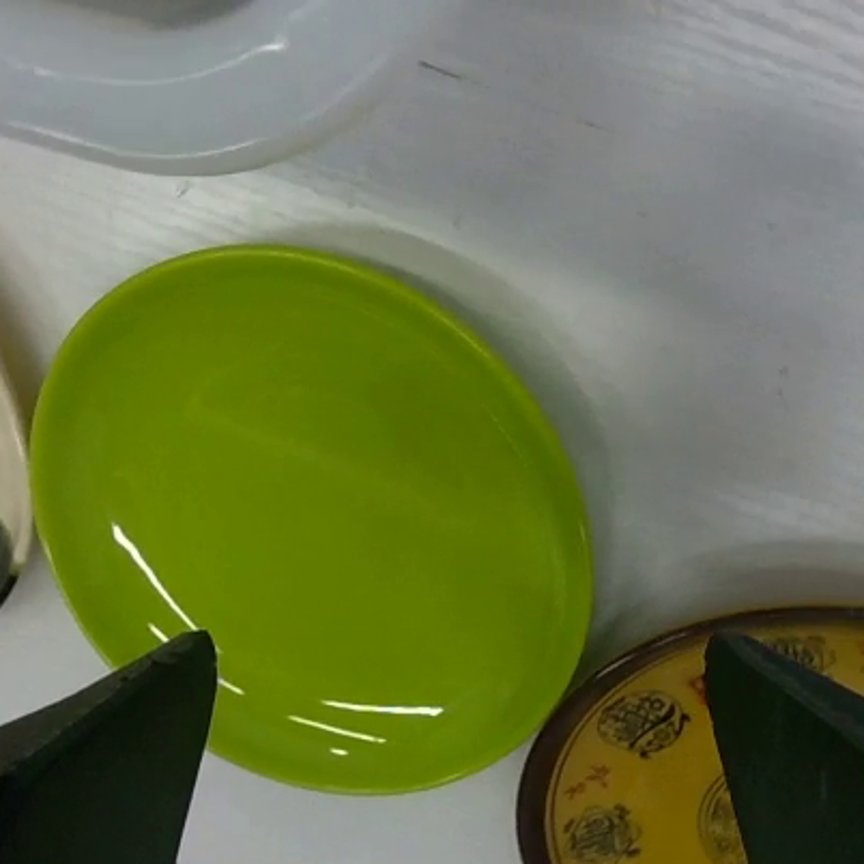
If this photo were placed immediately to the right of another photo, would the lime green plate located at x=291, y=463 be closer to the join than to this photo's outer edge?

Yes.

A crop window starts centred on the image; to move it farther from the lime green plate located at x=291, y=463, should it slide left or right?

Right.

